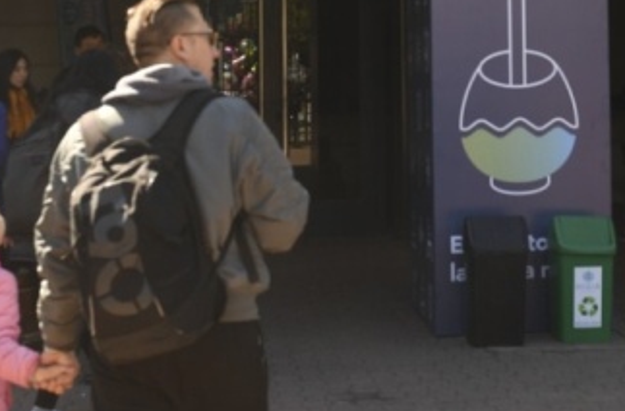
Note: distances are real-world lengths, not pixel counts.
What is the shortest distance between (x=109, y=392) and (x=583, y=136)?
5360 mm

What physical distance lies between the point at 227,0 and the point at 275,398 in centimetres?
650

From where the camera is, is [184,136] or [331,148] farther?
[331,148]

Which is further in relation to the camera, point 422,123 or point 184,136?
point 422,123

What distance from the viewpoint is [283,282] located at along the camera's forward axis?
11.5 m

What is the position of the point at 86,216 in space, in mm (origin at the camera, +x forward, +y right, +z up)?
(3998, -602, -25)

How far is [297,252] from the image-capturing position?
515 inches

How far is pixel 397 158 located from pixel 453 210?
4.70 m

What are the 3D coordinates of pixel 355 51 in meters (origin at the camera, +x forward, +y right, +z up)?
(13.65, 0.40, 1.45)

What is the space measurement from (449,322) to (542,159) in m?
1.17

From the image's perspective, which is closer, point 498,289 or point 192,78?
point 192,78

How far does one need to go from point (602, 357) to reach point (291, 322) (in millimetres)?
2296

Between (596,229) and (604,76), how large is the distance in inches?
37.7

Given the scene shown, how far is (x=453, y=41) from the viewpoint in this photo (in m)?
8.86

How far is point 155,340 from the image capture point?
3980mm

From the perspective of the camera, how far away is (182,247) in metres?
3.99

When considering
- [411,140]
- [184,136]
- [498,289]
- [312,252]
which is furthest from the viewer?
[312,252]

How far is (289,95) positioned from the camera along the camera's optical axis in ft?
44.9

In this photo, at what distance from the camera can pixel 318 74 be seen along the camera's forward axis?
539 inches

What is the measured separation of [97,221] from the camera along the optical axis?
3968 millimetres

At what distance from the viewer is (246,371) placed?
4.15 meters

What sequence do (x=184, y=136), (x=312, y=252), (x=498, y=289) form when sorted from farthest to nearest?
(x=312, y=252), (x=498, y=289), (x=184, y=136)

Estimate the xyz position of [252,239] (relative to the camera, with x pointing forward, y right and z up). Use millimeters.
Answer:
(4210, -169, -95)
